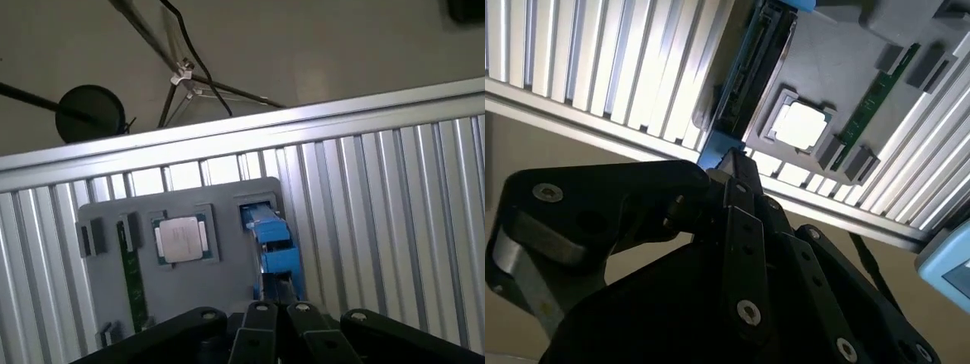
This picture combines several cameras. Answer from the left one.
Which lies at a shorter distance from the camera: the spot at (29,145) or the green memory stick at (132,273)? It's the green memory stick at (132,273).
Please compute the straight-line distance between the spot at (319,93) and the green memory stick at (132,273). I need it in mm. That's roughly 979 mm.
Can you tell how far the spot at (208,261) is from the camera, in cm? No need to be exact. 32 cm from the camera.
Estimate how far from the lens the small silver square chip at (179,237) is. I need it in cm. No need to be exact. Depth: 31 cm.
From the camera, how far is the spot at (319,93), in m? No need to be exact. The depth is 1.13 m.
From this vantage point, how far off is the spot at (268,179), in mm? 324 mm or so.
